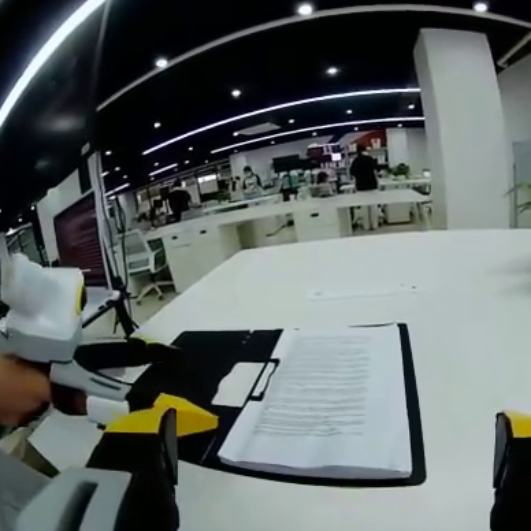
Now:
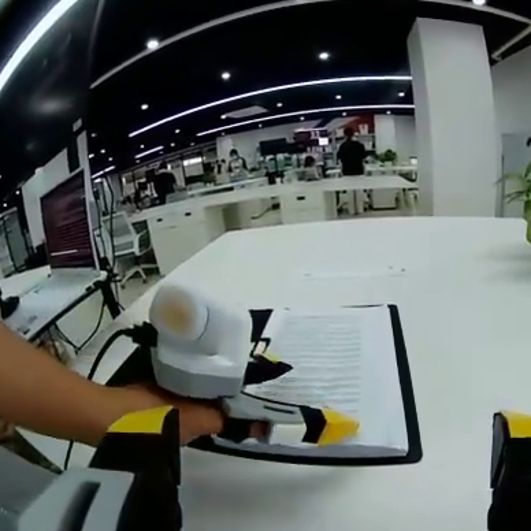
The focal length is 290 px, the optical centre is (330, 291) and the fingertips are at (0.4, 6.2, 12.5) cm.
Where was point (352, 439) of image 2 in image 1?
[355, 461]
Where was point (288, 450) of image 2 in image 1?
[291, 471]
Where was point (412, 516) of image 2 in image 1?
out of view
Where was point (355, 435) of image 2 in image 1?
[358, 457]
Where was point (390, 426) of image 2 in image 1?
[394, 448]
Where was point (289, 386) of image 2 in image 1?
[295, 408]
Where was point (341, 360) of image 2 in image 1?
[348, 382]
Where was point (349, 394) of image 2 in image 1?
[355, 416]
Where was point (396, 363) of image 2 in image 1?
[403, 383]
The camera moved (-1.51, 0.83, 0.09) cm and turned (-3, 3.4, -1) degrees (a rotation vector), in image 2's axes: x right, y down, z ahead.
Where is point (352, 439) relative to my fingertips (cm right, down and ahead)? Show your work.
Same point in image 1: (355, 461)
Lens distortion: large, but it has little effect on this depth
Corrected for the turn = (355, 461) rotated by (3, -3.4, 1) degrees = (335, 441)
Shift in x = 335 - 352 = -17 px
Pixels from centre = 335 - 330 = 5 px
Depth = (focal length * move right - pixels from centre * move ahead) / shift = (290 * (-1.51) - 5 * 0.09) / (-17) = (-437.9 - 0.45) / (-17) = -438.35 / (-17) = 25.8 cm
Right of the camera ≈ 2.2 cm
Down from the camera ≈ 14.6 cm
From the fingertips = (right, down, depth) - fingertips = (2.2, 14.6, 25.8) - (0.4, 6.2, 12.5) = (1.8, 8.4, 13.3) cm
Would the fingertips close on that exact spot? no
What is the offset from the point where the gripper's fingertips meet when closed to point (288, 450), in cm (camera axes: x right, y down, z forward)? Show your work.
Same point in image 1: (291, 471)
Lens distortion: too large to triangulate
Estimated depth ≈ 26.8 cm
Right of the camera ≈ -4.4 cm
Down from the camera ≈ 16.6 cm
From the fingertips = (right, down, depth) - fingertips = (-4.4, 16.6, 26.8) - (0.4, 6.2, 12.5) = (-4.8, 10.4, 14.3) cm
Would the fingertips close on that exact spot? no
